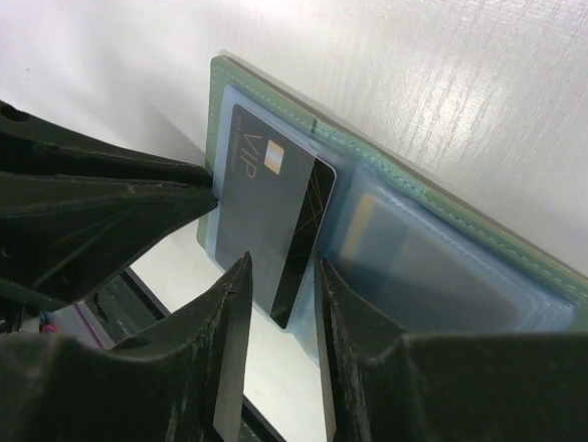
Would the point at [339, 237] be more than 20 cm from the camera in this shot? No.
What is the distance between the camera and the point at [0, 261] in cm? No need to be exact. Depth: 15 cm.
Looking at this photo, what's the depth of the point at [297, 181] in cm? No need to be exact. About 14 cm from the camera.
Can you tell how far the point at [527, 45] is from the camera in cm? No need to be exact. Maybe 9 cm.
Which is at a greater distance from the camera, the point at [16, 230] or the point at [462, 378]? The point at [16, 230] is the farther one.
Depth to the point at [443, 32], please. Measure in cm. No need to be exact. Close to 10 cm.
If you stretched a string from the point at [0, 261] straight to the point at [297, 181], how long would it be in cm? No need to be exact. Close to 11 cm.
